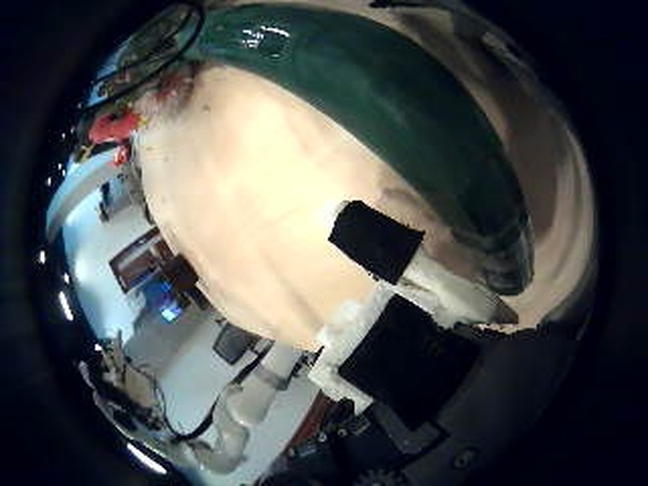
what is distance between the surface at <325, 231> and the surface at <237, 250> 12.5 cm
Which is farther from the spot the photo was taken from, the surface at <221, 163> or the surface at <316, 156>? The surface at <221, 163>
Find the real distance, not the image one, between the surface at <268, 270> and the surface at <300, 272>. 4.6 cm
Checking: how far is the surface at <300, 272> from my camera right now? 13.6 cm
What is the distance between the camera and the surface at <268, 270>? 16.1 cm
